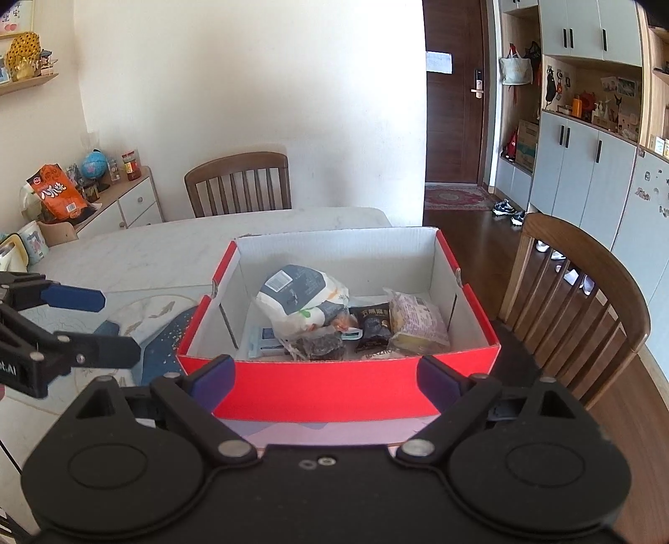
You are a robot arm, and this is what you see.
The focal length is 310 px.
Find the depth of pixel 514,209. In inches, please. approximately 90.6 inches
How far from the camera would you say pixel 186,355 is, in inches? approximately 9.6 inches
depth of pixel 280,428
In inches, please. approximately 11.8 inches
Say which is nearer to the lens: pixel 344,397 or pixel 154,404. pixel 154,404
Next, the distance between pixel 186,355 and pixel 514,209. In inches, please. approximately 109.8 inches
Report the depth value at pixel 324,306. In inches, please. approximately 14.8 inches
